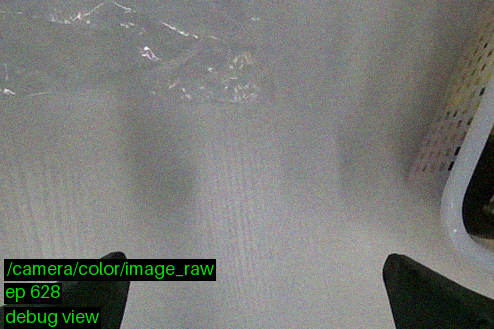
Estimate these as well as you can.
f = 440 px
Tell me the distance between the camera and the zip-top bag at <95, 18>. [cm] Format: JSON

{"value_cm": 27.7}

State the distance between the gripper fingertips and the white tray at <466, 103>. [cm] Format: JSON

{"value_cm": 21.3}

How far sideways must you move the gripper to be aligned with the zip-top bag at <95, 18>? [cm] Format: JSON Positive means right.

{"right_cm": -10.8}

